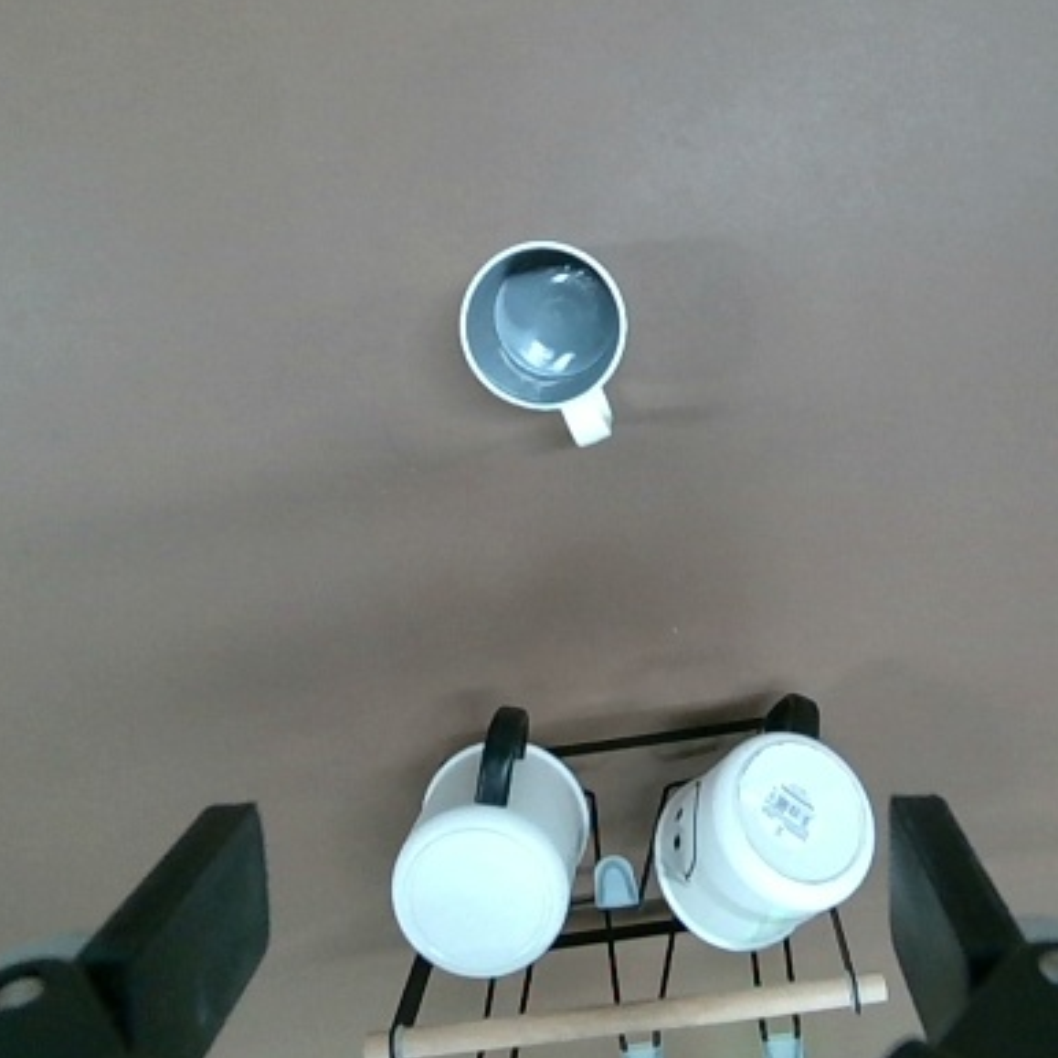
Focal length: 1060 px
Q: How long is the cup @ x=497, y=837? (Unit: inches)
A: 4.6
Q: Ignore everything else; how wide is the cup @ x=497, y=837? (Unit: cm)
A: 8.2
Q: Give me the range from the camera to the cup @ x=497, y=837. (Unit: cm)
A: 51.1
